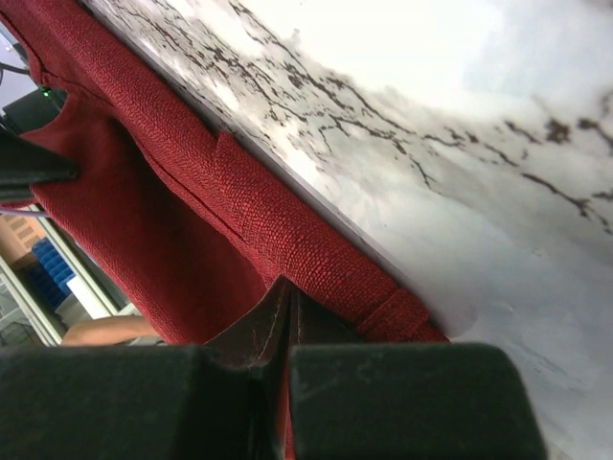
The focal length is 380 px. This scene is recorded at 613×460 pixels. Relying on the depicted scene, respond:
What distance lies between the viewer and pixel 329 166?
8.1cm

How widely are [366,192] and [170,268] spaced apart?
129 millimetres

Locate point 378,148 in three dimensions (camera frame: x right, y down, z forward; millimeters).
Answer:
(12, -14, 64)

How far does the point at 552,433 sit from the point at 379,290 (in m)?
0.051

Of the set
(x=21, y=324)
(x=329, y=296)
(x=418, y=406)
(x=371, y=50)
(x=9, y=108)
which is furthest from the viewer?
(x=21, y=324)

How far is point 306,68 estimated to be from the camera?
0.211 ft

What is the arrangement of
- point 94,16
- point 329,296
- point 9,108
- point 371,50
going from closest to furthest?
1. point 371,50
2. point 329,296
3. point 94,16
4. point 9,108

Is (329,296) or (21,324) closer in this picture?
(329,296)

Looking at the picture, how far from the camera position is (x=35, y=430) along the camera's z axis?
1.18 inches

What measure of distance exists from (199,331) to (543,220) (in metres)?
0.150

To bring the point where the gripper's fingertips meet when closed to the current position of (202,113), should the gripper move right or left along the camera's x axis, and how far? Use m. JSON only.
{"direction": "left", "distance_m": 0.028}

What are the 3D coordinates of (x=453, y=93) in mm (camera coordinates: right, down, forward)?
(18, -17, 46)

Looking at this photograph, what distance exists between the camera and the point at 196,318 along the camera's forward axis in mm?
170

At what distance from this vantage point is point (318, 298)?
100 mm

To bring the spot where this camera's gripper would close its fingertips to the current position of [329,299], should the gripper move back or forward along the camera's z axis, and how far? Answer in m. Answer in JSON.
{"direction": "back", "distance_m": 0.052}

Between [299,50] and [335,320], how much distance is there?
63mm

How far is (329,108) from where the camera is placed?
2.64 inches

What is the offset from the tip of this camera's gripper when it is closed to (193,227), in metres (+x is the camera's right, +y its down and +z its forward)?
(-0.052, -0.022, 0.040)

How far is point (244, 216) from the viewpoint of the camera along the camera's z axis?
0.107 meters

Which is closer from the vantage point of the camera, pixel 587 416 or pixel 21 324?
pixel 587 416

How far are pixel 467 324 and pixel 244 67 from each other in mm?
74

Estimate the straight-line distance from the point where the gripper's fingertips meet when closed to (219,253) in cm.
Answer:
5.3

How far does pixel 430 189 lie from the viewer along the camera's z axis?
61 millimetres

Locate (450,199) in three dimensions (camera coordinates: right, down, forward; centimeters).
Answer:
(2.2, -0.5, 5.9)

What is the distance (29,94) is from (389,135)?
550mm

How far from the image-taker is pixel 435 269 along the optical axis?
0.251ft
